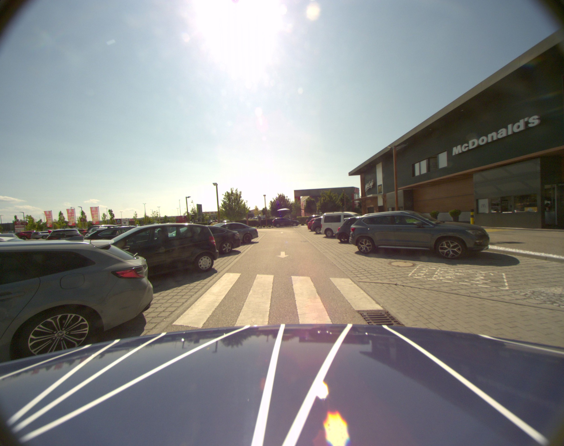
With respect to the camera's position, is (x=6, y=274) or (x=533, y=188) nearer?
(x=6, y=274)

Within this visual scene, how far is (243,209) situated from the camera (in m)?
22.9

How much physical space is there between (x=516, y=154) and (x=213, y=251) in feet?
61.2

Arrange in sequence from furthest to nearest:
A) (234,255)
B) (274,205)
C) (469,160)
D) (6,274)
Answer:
(274,205), (469,160), (234,255), (6,274)

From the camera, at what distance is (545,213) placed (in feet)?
36.8

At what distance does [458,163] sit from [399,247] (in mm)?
15348

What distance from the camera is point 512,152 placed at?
41.2ft

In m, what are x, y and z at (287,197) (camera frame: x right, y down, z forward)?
(1.01, -5.89, 41.90)

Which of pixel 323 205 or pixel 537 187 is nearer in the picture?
pixel 537 187

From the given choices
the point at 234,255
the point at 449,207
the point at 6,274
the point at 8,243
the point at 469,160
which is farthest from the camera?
the point at 449,207

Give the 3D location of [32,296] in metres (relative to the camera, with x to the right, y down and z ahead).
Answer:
(-2.80, 0.80, 2.21)

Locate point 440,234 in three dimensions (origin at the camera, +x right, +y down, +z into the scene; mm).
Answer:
(4963, 298, 6236)

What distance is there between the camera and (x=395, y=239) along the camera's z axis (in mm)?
7047

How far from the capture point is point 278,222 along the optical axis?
1311 inches

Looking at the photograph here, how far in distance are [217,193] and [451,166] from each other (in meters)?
23.0

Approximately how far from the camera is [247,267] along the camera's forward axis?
285 inches

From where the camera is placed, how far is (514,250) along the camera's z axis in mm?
7421

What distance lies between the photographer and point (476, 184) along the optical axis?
13823 millimetres

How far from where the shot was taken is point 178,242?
692 cm

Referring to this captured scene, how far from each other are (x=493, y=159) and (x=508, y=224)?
4.91 m

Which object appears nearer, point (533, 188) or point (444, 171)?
point (533, 188)

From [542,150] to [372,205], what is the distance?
21.3m

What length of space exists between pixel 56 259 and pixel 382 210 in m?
31.7
